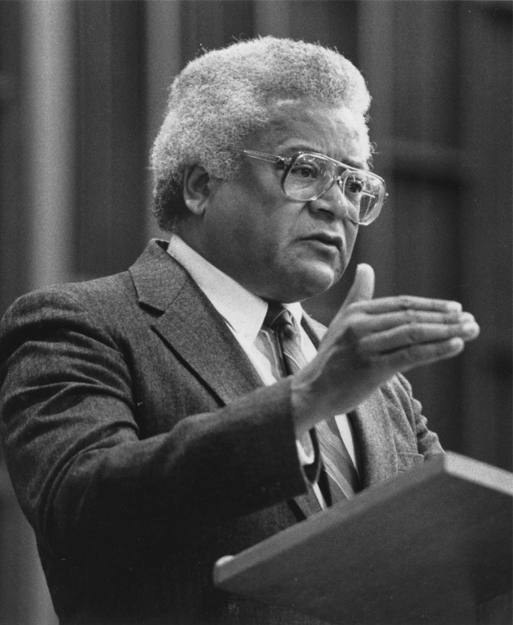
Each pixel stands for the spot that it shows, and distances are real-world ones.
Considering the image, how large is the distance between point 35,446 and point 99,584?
0.36m

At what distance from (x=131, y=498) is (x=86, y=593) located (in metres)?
0.74

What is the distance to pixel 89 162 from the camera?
41.3 ft

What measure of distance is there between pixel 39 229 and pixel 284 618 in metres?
7.48

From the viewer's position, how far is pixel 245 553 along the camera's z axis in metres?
3.62

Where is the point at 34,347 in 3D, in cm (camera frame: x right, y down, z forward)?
(-44, 7, 504)

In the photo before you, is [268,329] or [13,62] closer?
[268,329]

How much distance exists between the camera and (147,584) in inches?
188

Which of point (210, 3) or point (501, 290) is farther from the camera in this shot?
point (501, 290)

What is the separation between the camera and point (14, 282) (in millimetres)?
12039

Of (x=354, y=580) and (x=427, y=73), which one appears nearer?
(x=354, y=580)

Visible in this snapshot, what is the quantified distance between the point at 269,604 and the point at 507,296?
12542 millimetres

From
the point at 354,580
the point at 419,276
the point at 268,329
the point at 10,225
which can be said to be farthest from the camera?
the point at 419,276

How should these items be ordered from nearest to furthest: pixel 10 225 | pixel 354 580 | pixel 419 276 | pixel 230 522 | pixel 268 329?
pixel 354 580 < pixel 230 522 < pixel 268 329 < pixel 10 225 < pixel 419 276

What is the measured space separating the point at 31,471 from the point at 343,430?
3.95ft

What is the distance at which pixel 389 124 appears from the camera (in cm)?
1587

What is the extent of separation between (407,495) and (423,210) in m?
13.0

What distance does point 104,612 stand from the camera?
190 inches

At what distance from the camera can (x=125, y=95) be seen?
1306cm

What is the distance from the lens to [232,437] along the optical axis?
4.01 meters

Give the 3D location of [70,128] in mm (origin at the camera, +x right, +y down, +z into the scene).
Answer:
(-912, -907, 12414)

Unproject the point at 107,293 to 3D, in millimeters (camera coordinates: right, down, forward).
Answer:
(-322, -41, 5469)

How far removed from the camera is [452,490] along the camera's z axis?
11.5ft
